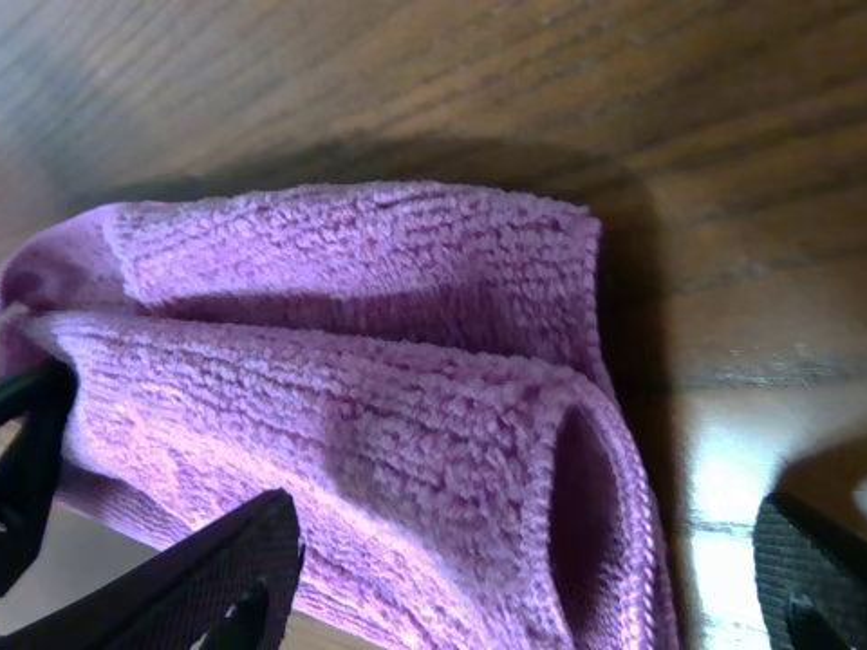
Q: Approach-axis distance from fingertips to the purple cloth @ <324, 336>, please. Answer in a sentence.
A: Along the gripper's pointing direction, the purple cloth @ <324, 336> lies ahead of the fingertips by 0.033 m.
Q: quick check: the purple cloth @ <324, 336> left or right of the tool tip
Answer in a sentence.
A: In the photo, the purple cloth @ <324, 336> is found to the left of the gripper.
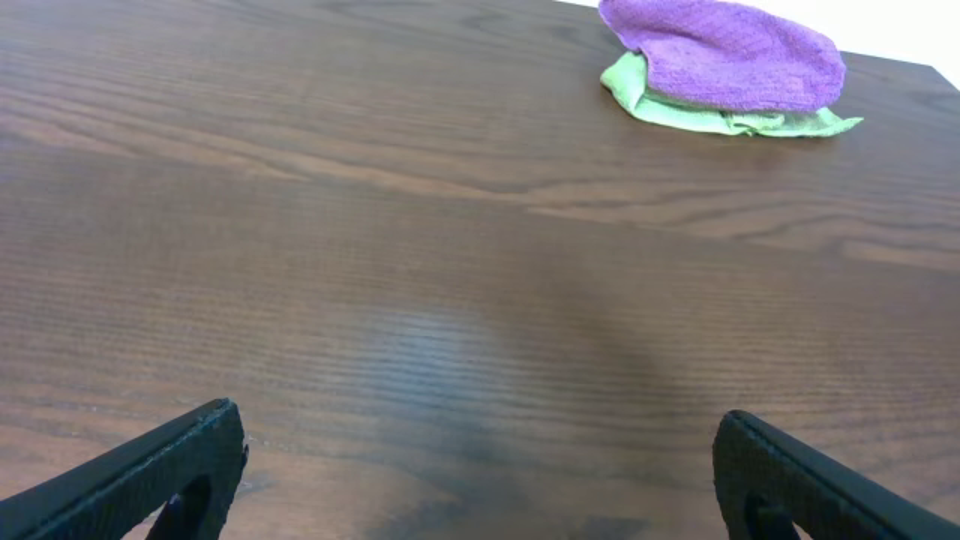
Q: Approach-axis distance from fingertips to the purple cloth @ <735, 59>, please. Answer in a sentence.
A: Along the gripper's pointing direction, the purple cloth @ <735, 59> lies ahead of the fingertips by 0.376 m.
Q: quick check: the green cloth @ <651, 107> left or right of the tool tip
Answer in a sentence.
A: In the photo, the green cloth @ <651, 107> is found to the right of the gripper.
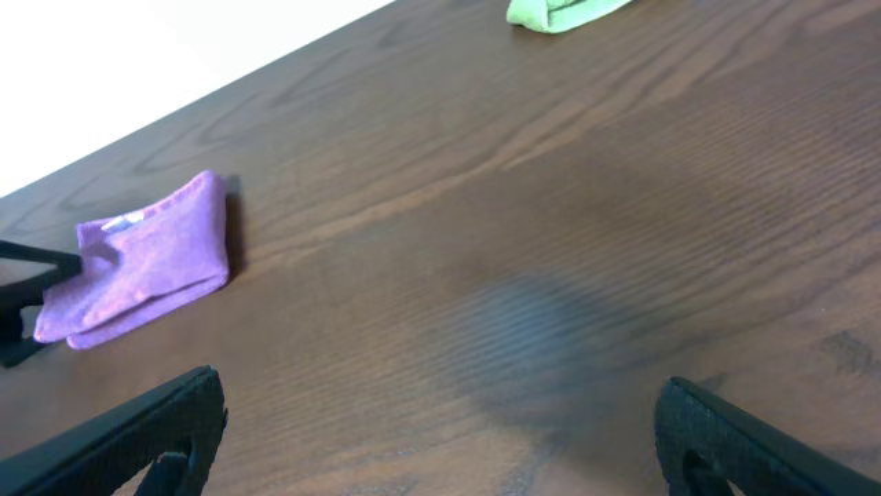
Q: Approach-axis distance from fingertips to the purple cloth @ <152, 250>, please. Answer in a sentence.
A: Along the gripper's pointing direction, the purple cloth @ <152, 250> lies ahead of the fingertips by 0.247 m.
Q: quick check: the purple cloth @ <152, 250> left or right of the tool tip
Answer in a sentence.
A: In the photo, the purple cloth @ <152, 250> is found to the left of the gripper.
